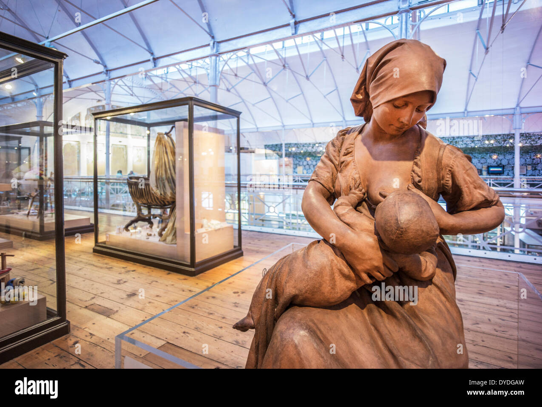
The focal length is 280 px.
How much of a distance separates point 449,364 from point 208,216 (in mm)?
3402

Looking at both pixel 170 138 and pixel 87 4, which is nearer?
pixel 170 138

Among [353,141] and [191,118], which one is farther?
[191,118]

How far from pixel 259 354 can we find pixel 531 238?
4.73 m

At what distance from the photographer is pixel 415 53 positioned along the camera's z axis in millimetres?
739

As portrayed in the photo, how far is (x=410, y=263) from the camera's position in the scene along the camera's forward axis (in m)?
0.76

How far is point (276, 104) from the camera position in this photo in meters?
11.5

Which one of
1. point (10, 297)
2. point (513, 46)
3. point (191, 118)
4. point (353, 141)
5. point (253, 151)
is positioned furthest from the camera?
point (253, 151)

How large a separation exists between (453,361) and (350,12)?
5703 mm

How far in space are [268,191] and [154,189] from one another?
2672mm

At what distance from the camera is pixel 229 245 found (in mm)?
4184

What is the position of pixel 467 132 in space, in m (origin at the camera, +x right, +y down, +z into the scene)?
(5.37, -1.94, 7.60)

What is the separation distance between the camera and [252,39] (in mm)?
5935

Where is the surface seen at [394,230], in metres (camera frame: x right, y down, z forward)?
(0.29, 0.06, 0.65)

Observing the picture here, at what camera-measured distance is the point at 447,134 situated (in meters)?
8.00

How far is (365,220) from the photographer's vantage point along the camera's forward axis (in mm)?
819

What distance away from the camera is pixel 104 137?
14.7 ft

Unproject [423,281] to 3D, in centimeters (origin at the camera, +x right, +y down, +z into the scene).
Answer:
(47, 24, 85)

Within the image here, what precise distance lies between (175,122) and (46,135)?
5.07ft

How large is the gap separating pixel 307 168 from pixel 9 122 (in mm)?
8403

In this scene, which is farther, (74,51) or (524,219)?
(74,51)

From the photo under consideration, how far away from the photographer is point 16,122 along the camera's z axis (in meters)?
2.55

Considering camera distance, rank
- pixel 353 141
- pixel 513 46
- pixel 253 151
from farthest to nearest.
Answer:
1. pixel 253 151
2. pixel 513 46
3. pixel 353 141
